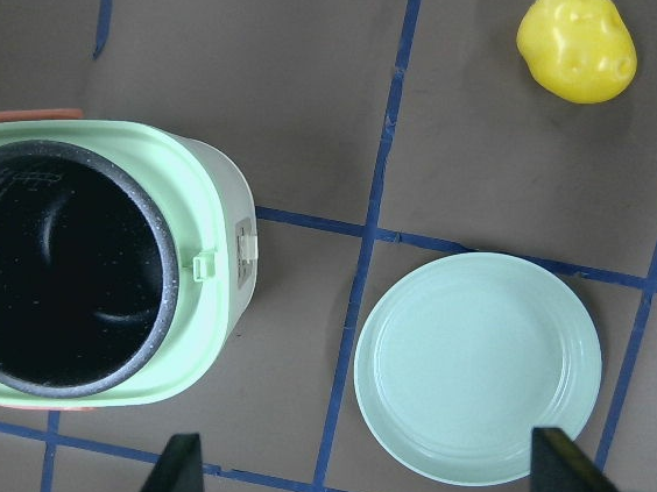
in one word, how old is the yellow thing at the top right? unknown
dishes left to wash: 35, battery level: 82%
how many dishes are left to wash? 35 dishes
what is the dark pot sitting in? it's sitting inside the white appliance with the pale green rim.
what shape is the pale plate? round and flat
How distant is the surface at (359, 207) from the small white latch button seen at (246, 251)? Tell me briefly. Estimated: 4.9in.
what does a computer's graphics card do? it handles drawing the images that show up on the screen.
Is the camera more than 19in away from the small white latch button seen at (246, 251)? no
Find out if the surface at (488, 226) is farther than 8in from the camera yes
